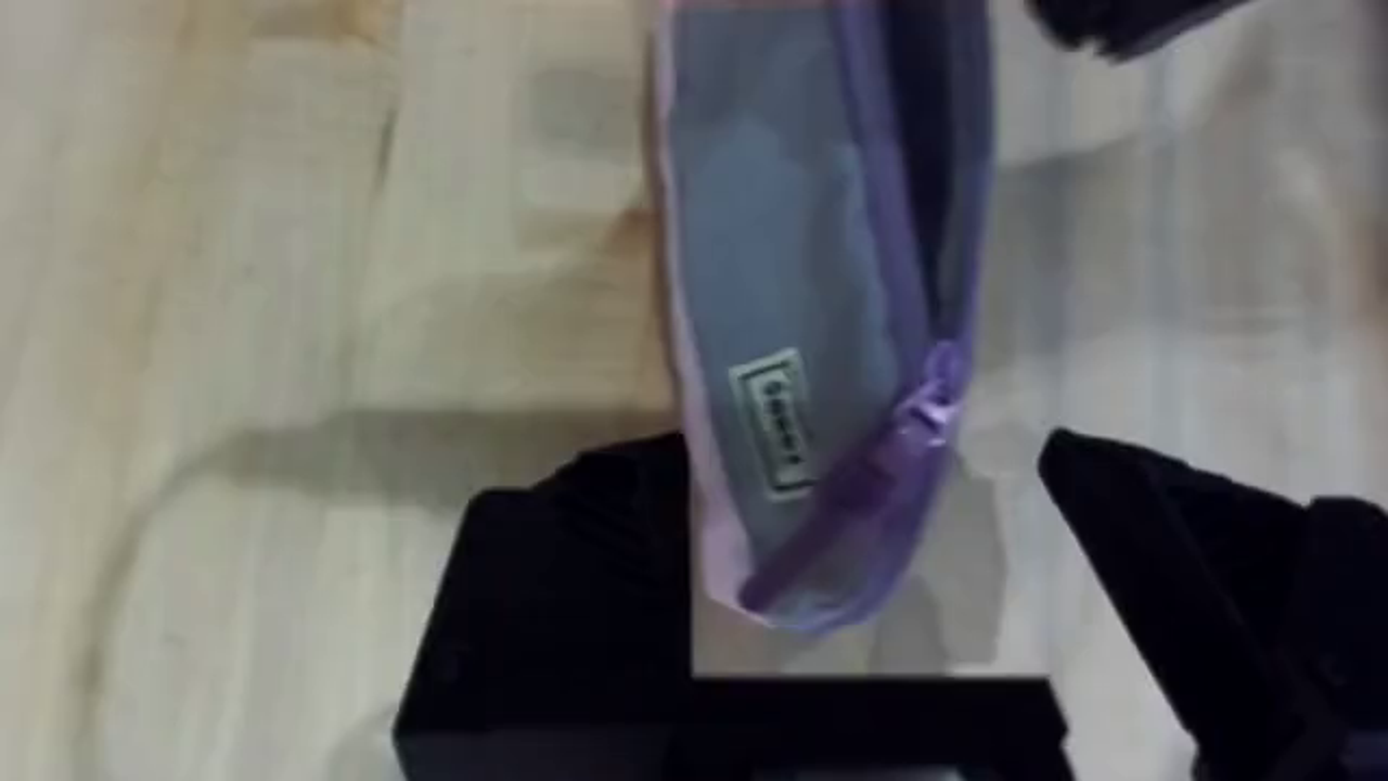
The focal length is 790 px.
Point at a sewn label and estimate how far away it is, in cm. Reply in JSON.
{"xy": [768, 380], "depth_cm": 20.8}
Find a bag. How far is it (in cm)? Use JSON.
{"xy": [827, 96], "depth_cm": 19.1}
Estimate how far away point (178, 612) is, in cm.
22.8
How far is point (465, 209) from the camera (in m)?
0.260
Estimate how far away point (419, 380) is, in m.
0.250
